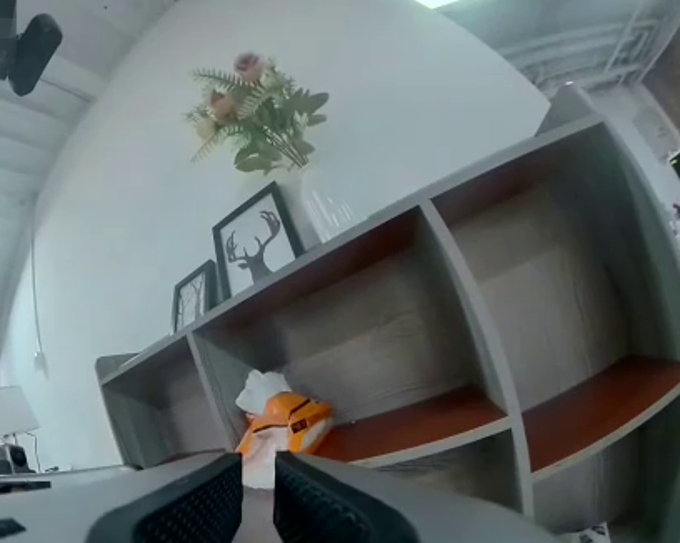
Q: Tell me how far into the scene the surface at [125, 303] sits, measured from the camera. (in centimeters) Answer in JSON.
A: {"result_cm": 51.8}
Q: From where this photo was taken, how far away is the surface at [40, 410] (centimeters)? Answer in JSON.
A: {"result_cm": 64.6}
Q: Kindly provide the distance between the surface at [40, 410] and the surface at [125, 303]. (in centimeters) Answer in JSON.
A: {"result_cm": 134.6}
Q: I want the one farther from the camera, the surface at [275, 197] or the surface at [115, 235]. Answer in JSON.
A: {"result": "surface at [115, 235]"}
